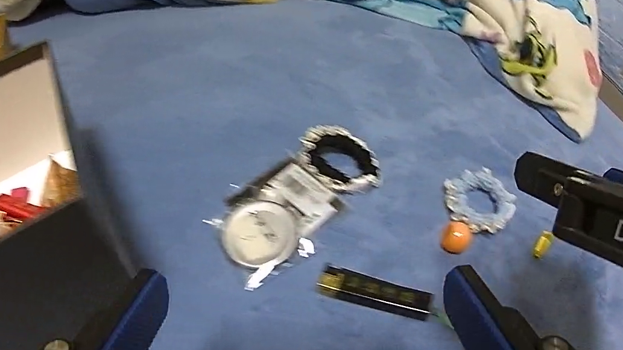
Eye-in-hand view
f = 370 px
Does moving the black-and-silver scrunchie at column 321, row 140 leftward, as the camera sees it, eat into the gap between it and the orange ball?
No

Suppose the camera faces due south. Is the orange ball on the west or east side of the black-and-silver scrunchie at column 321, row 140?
West

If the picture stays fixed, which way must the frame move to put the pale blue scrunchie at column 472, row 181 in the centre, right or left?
Right

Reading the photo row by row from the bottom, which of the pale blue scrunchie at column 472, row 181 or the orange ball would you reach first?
The orange ball

